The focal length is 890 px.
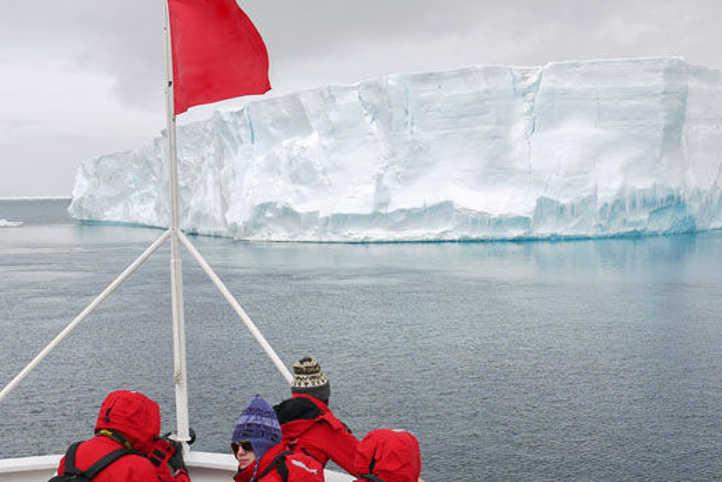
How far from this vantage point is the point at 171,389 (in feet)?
42.7

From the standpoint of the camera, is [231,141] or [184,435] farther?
[231,141]

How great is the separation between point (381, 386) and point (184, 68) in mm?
8842

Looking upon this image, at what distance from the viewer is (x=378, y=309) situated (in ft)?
62.9

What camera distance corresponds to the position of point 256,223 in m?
36.0

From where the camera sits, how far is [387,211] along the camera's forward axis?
33869 millimetres

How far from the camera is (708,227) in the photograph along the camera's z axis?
37.3 meters

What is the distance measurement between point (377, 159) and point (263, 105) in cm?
522

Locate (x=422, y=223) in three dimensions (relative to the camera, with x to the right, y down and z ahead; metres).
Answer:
(2.43, -0.66, 34.44)

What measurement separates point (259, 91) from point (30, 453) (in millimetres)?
7141

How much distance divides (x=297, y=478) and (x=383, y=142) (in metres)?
31.2

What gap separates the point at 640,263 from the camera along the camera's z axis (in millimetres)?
27197

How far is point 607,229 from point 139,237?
80.5 ft

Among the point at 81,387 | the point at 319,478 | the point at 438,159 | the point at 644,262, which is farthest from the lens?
the point at 438,159

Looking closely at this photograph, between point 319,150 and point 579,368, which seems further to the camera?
point 319,150

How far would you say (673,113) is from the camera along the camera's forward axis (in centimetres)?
3102

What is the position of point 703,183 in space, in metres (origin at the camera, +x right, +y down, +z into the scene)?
(13.33, -2.23, 33.88)

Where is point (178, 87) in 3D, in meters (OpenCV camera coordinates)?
(-0.79, -0.66, 3.96)

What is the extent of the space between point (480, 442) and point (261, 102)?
28099 millimetres

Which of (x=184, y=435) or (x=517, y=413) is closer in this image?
(x=184, y=435)

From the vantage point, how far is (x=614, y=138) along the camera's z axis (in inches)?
1238

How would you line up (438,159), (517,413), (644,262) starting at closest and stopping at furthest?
(517,413) < (644,262) < (438,159)

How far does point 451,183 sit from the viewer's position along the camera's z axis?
33.1 metres
